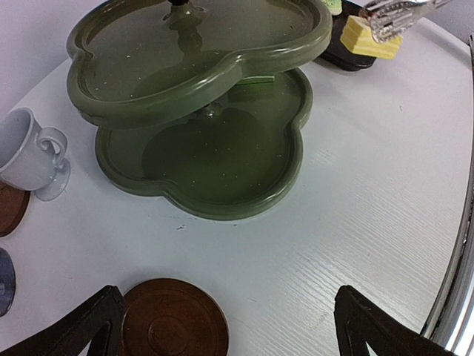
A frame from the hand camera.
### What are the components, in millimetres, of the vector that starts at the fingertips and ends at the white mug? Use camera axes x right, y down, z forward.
(-200, -74, 104)

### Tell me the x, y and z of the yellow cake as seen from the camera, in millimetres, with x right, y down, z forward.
(140, -137, 201)

